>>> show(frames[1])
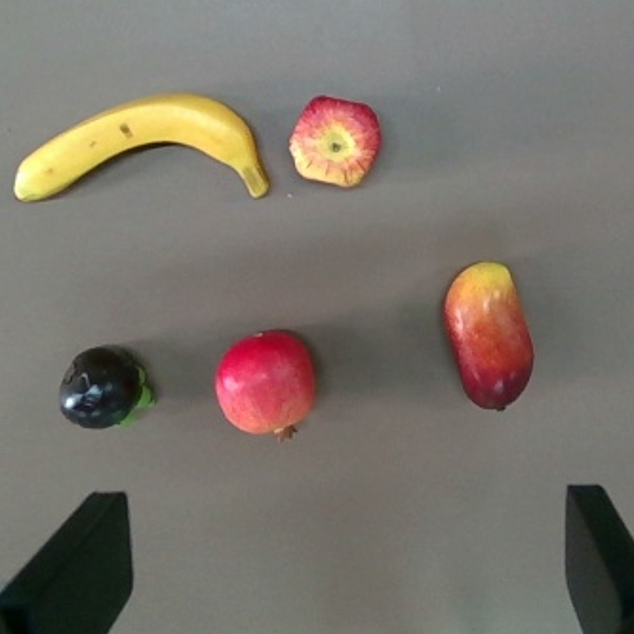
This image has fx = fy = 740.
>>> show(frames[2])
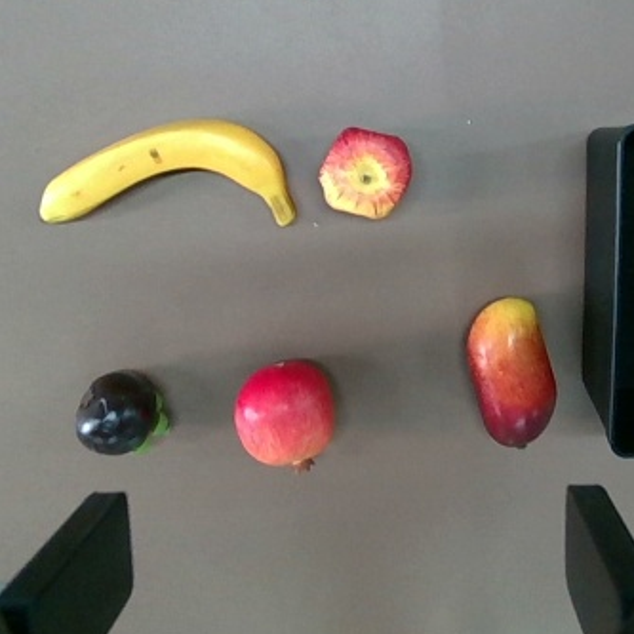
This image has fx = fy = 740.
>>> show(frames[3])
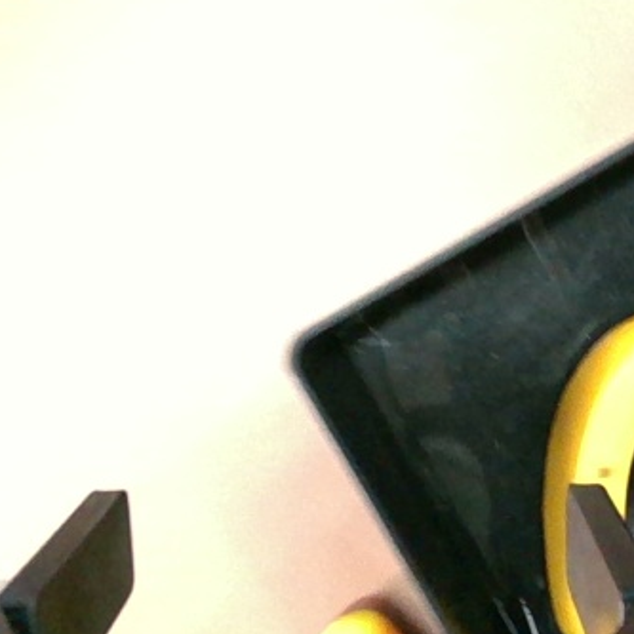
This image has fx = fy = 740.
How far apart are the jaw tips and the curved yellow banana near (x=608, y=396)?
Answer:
22.3 centimeters away.
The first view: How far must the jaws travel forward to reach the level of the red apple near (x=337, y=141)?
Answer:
36.9 centimeters more.
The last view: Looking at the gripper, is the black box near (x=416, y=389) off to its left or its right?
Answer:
Going by the photo, right.
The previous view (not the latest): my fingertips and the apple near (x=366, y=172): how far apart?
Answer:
About 37.1 centimeters.
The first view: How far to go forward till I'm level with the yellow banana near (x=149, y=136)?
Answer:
I'd say 38.5 centimeters.
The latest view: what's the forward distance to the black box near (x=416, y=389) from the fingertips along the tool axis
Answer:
22.6 centimeters along the approach axis.
